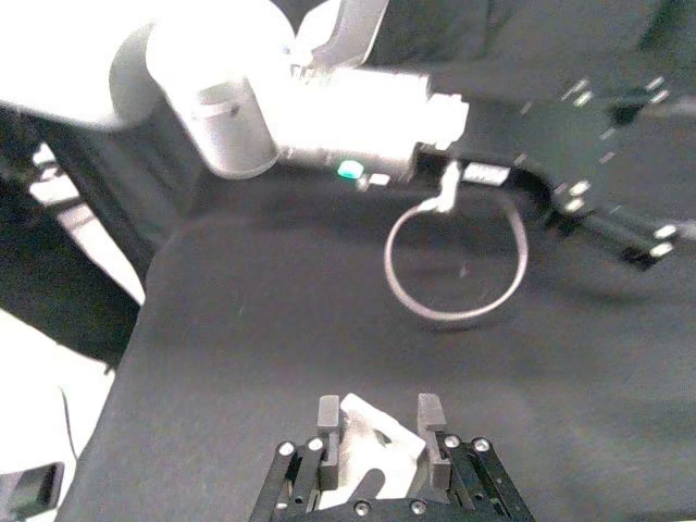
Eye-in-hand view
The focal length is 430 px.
distance between point [642, 483] and the angle iron at [375, 444]	138 mm
camera range to point [276, 440]	233 mm
measured depth of point [461, 301]	293 mm
the angle iron at [375, 444] observed depth	180 mm
real distance point [385, 452] to point [461, 301]	140 mm
direct distance point [549, 140]–point [276, 440]	213 mm
point-to-point distance point [575, 246]–point [335, 276]	184 mm
point [385, 452] depth estimate	179 mm
